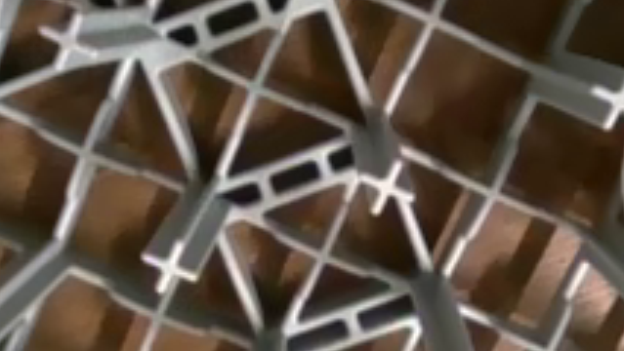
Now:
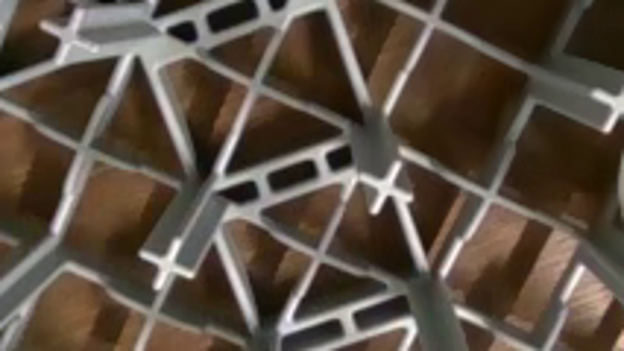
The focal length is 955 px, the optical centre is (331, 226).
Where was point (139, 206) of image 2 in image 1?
[142, 209]
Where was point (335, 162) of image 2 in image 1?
[337, 163]
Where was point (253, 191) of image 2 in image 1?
[255, 193]
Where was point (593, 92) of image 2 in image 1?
[593, 89]
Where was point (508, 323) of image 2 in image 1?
[512, 321]
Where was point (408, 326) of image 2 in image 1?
[412, 325]
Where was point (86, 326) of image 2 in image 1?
[91, 330]
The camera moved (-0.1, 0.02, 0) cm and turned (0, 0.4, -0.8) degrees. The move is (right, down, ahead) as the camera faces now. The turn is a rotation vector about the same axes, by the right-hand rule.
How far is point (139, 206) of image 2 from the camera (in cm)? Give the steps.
Match in image 1: (142, 209)
Lens distortion: small
Without the rotation = (142, 209) rotated by (0, -0.4, 0.8) degrees = (135, 206)
Parallax in x = 135 - 139 = -4 px, too small to triangulate
Depth by eye: about 29.9 cm
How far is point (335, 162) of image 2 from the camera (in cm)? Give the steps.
Match in image 1: (337, 163)
Lens distortion: small
Without the rotation = (337, 163) rotated by (0, -0.4, 0.8) degrees = (331, 163)
Parallax in x = 331 - 335 = -4 px, too small to triangulate
Depth by eye: about 28.7 cm
